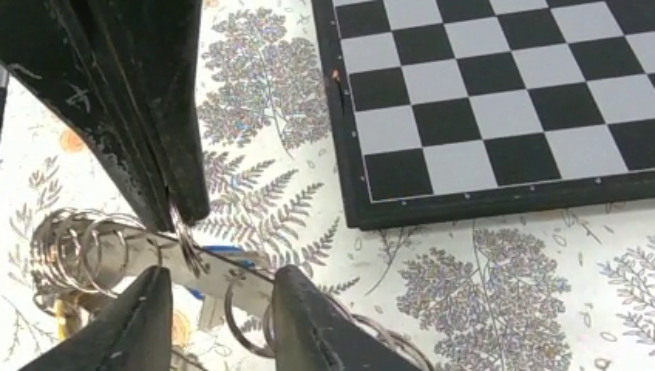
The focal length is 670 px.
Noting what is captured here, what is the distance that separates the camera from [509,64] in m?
0.456

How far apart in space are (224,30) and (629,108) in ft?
0.943

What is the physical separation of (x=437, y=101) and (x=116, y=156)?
0.334 m

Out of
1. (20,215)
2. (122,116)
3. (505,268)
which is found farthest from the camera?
(20,215)

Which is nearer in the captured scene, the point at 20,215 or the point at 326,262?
the point at 326,262

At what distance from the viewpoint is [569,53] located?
45.8cm

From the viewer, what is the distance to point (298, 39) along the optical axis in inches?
20.20

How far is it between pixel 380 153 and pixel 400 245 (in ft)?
0.187

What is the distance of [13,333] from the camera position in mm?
374

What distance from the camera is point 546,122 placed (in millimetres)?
425

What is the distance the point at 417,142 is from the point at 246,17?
19.6 cm

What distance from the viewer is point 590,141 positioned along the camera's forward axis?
1.360ft

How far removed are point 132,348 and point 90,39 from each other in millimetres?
51

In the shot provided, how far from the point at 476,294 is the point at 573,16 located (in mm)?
216

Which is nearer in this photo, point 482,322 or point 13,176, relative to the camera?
point 482,322

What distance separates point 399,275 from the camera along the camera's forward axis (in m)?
0.389

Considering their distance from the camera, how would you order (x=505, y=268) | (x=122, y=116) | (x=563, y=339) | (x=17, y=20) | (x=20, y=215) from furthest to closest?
(x=20, y=215)
(x=505, y=268)
(x=563, y=339)
(x=122, y=116)
(x=17, y=20)

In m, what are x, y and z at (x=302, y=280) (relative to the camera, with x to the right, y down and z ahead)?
(-0.005, 0.019, 0.133)

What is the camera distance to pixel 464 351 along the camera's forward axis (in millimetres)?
361

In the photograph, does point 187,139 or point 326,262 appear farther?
point 326,262

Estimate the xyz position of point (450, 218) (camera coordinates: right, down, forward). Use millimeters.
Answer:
(69, 19, 399)

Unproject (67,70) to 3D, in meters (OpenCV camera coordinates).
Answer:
(-0.044, -0.020, 0.108)

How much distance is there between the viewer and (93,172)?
1.457 feet
